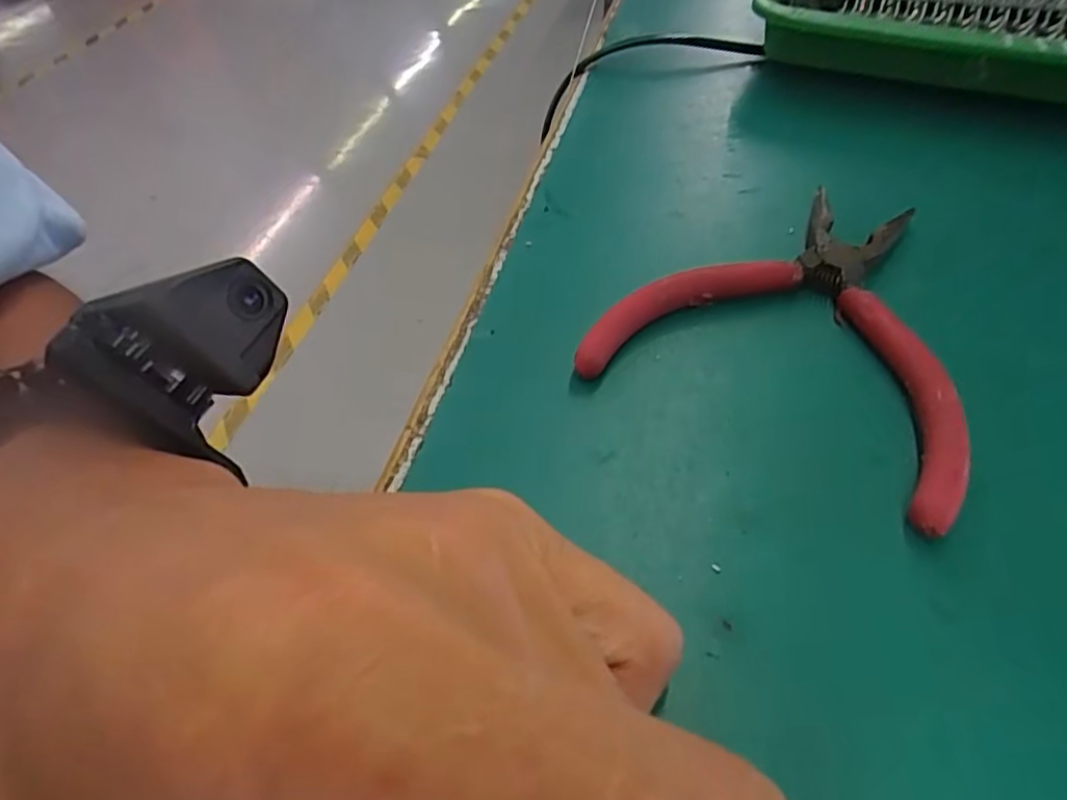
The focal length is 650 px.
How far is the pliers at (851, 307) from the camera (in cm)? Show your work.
Opposite edges: (593, 324), (967, 493)
True size across the line of sight ≈ 11.5 cm
Size in pixels = √((967 − 593)² + (493 − 324)²) = 410 px
Distance from the camera = focal length × true size / size in pixels = 650 × 11.5 / 410 = 18.2 cm
